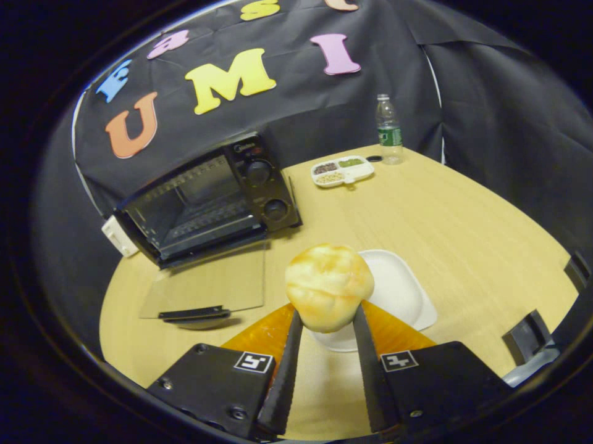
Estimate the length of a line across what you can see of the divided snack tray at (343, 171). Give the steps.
Actual size ≈ 15.6 cm
Edges: (312, 178), (371, 164)
Size in pixels = √((371 - 312)² + (178 - 164)²) = 61 px
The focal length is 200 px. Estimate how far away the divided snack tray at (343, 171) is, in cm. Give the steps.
Distance = focal length · actual size / size in pixels = 200 · 15.6 / 61 = 51.1 cm
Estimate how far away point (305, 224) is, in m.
0.369
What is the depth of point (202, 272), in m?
0.321
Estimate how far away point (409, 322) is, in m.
0.181
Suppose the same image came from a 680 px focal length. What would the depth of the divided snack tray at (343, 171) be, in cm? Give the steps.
Distance = focal length · actual size / size in pixels = 680 · 15.6 / 61 = 173.9 cm
